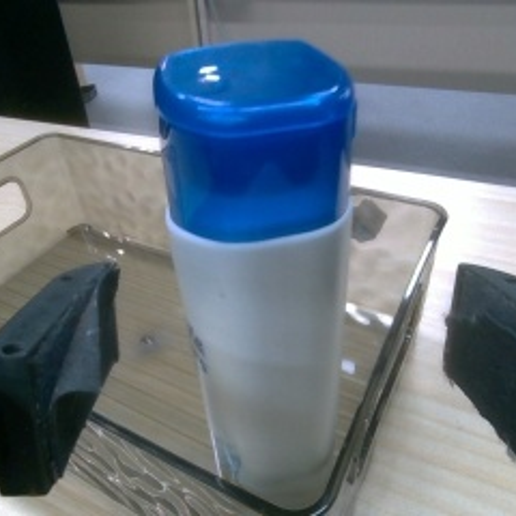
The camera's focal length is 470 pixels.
the blue cap grasp width: 3.0 centimeters
the blue cap z-depth: 6.7 centimeters
